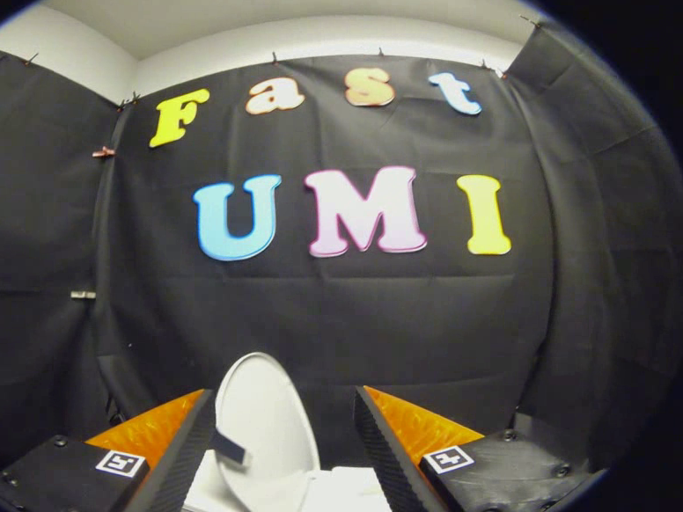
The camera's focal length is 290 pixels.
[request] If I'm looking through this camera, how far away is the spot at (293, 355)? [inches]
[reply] 33.0 in.
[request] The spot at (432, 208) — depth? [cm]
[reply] 89.5 cm.
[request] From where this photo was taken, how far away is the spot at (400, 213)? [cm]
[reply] 89.0 cm.
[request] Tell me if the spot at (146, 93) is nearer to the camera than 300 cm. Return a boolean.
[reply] True
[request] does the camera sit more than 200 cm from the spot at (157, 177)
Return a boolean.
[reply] False
